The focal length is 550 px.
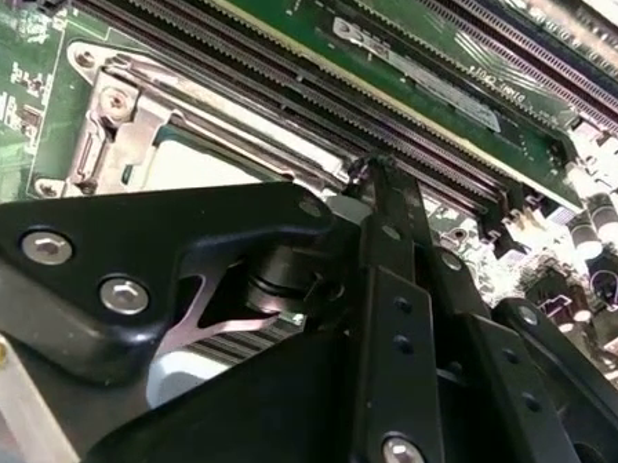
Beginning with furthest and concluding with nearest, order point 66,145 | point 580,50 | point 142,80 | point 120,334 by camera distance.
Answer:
point 66,145 → point 142,80 → point 580,50 → point 120,334

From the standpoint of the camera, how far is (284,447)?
0.07 meters

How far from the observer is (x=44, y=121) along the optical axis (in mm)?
174

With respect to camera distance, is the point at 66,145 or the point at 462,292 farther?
the point at 66,145

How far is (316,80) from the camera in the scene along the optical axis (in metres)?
0.15

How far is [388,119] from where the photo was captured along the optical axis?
0.500ft

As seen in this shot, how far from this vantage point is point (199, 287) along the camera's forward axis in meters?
0.10

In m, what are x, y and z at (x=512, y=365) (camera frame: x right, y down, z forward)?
(0.034, 0.023, 0.089)

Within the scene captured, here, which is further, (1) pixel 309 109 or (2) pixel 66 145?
(2) pixel 66 145

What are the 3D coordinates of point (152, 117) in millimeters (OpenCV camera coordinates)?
(-44, -32, 159)

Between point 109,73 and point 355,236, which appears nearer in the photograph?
point 355,236

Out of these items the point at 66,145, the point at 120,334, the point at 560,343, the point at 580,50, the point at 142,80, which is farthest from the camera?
the point at 66,145

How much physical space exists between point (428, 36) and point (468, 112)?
26 millimetres

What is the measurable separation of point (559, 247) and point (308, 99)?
0.10 m

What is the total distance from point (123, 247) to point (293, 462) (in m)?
0.04

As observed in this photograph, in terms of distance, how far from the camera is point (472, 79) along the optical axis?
0.14 meters

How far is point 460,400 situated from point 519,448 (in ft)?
0.05

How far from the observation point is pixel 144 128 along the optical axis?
0.16 metres

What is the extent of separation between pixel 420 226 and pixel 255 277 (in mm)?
45

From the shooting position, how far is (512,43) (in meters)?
0.13

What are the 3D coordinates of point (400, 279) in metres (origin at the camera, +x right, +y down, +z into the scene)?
(0.017, 0.009, 0.101)

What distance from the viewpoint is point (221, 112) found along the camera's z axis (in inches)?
6.29

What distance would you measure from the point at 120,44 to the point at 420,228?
0.10m
